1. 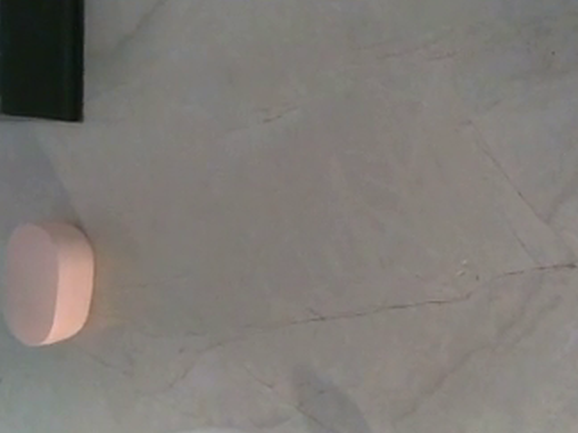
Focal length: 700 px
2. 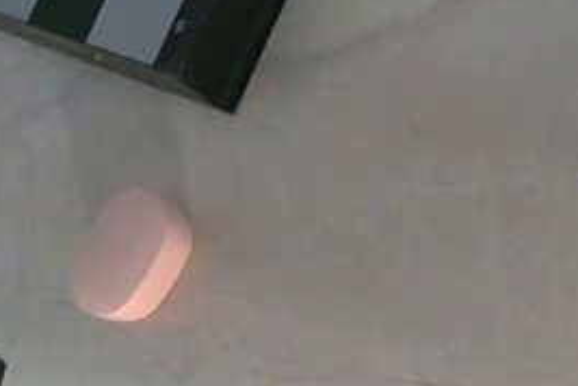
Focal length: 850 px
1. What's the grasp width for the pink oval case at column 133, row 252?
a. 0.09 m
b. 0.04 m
b. 0.04 m
